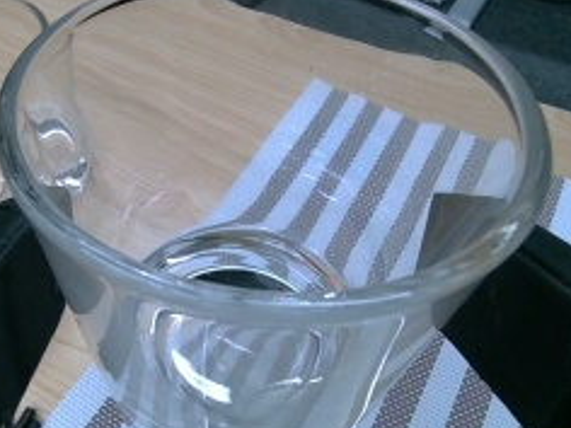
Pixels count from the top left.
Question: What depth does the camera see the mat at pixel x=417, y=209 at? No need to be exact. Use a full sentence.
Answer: The distance between the lens and the mat at pixel x=417, y=209 is 4 in.

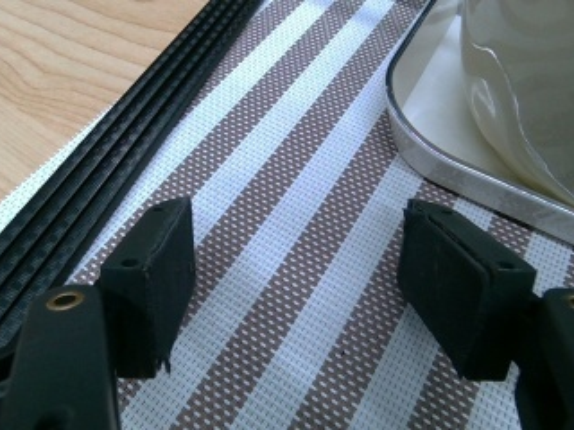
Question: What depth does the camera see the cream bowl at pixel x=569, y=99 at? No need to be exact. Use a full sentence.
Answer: The distance between the lens and the cream bowl at pixel x=569, y=99 is 3 in.

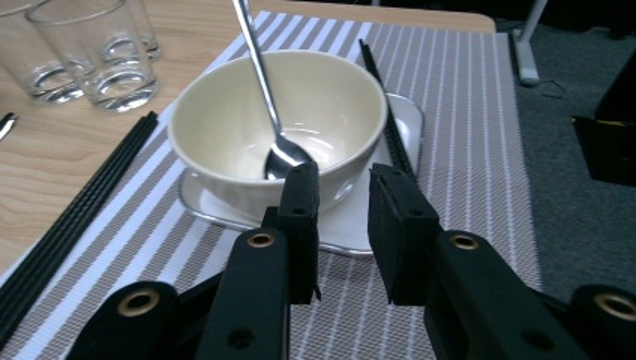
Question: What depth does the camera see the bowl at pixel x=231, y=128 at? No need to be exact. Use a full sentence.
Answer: The distance between the lens and the bowl at pixel x=231, y=128 is 9 in.

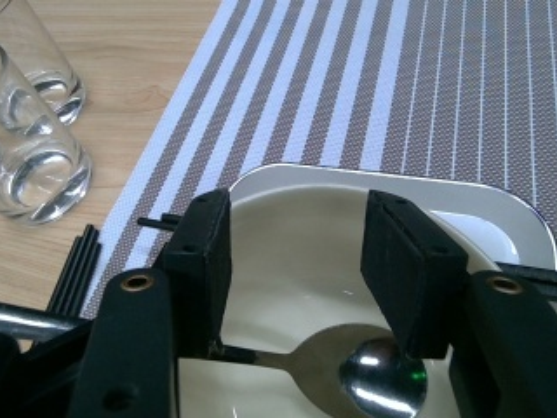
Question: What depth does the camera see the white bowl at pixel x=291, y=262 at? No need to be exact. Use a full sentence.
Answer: The distance between the lens and the white bowl at pixel x=291, y=262 is 6 in.

